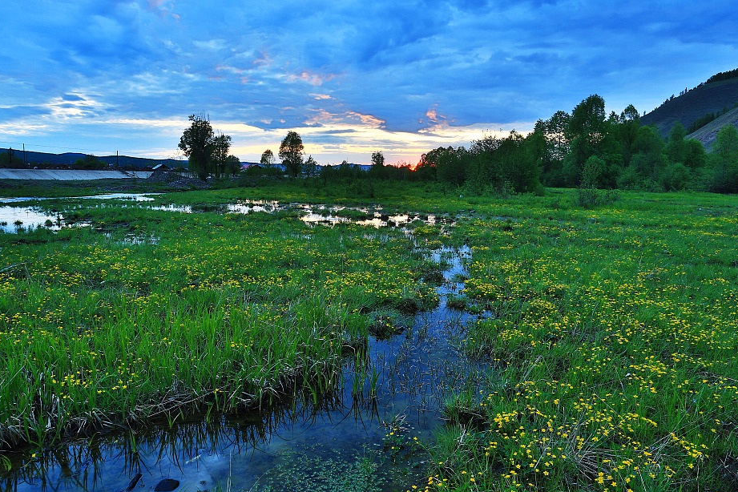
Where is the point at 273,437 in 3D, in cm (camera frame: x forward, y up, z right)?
(592, -299, -149)

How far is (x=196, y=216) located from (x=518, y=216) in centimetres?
2498

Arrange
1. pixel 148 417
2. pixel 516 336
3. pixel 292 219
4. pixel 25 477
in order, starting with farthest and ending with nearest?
pixel 292 219 → pixel 516 336 → pixel 148 417 → pixel 25 477

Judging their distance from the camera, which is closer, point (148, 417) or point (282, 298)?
point (148, 417)

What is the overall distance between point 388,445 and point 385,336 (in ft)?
12.5

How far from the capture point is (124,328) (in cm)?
760

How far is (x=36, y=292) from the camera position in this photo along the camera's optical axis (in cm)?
985

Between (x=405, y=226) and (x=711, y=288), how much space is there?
16.3 meters

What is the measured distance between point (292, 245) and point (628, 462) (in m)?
15.0

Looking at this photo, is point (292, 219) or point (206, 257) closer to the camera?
point (206, 257)

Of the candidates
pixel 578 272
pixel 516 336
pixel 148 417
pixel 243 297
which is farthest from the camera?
pixel 578 272

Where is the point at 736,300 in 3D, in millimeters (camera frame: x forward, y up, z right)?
(11282, -1573, 10507)

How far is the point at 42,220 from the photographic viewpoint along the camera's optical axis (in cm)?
2441

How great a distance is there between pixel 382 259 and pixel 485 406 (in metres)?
9.81

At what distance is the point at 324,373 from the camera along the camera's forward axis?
7550 mm

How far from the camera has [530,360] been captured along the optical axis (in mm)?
8076

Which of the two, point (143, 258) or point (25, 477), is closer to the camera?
point (25, 477)

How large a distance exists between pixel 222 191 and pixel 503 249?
155 feet

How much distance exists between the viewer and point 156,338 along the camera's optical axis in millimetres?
7399

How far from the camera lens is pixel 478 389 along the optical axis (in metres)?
7.18

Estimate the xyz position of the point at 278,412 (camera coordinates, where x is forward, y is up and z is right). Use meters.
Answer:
(6.62, -2.89, -1.58)

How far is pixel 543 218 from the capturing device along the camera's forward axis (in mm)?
30257

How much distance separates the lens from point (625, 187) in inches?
2896
